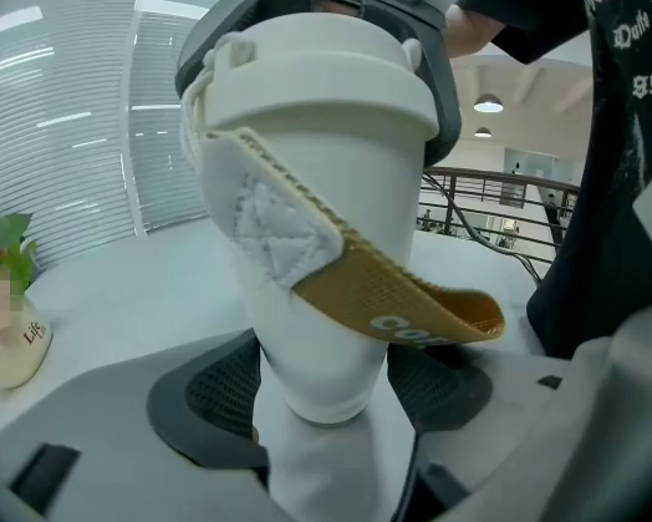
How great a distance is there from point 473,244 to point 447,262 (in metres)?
0.154

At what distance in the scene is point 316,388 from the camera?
80 millimetres

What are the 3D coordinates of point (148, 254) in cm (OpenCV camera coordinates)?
(-44.4, -0.5, 36.6)

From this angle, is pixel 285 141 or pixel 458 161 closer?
pixel 285 141

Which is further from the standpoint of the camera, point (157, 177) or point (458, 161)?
point (458, 161)

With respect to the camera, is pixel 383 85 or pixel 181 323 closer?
pixel 383 85

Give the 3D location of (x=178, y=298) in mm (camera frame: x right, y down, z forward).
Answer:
(-216, 60, 234)

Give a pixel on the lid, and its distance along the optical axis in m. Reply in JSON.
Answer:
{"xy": [316, 67], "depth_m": 0.027}

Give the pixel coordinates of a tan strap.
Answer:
[392, 298]

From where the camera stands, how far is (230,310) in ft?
0.720

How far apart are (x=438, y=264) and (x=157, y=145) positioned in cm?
90.7

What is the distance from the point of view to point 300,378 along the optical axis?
0.078 m

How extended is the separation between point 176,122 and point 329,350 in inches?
33.60

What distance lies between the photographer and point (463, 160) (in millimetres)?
2445

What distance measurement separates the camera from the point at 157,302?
22.1cm

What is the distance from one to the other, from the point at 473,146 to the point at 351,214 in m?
3.729

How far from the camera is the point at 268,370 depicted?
0.155 m

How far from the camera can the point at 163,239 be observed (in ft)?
1.513

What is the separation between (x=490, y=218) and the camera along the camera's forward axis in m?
2.061
